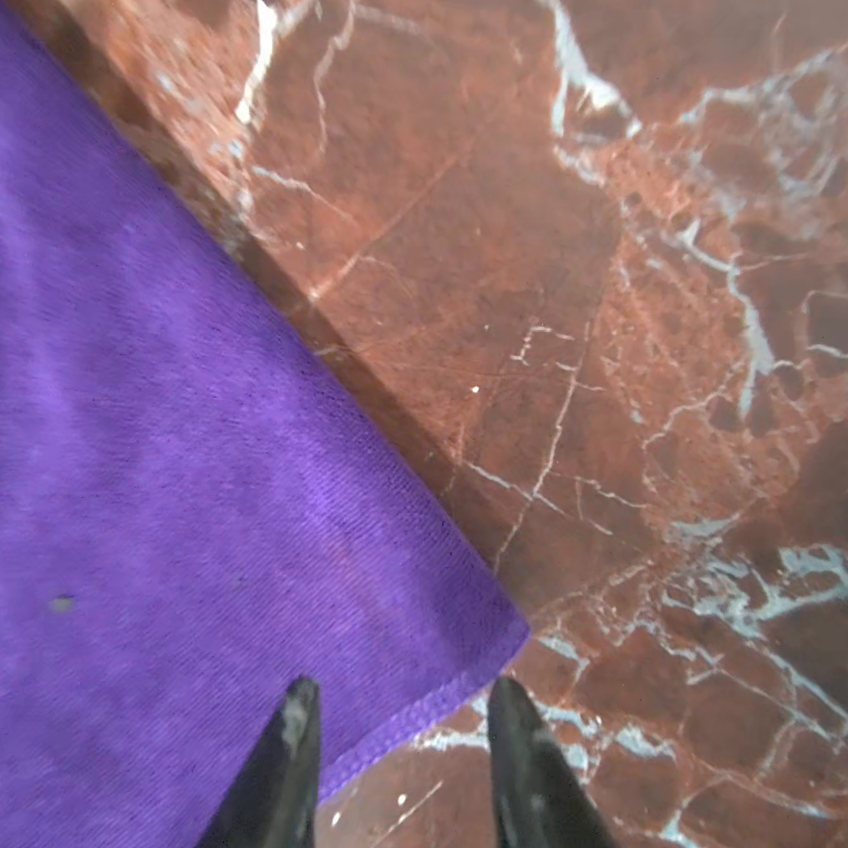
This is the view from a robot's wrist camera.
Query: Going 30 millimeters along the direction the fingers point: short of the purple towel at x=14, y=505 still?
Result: Yes.
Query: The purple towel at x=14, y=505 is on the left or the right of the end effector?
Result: Left, I think.
